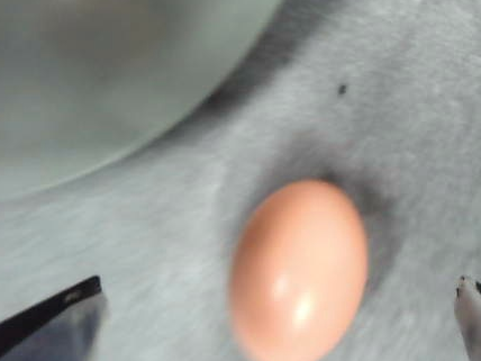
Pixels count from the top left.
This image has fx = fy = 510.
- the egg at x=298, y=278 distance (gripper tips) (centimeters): 2
